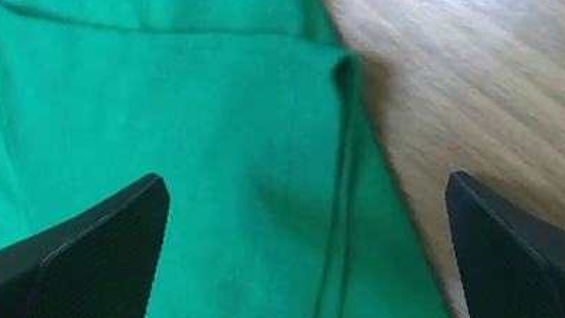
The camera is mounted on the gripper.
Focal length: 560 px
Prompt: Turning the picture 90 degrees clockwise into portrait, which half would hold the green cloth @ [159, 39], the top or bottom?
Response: top

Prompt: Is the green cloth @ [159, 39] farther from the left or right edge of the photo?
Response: right

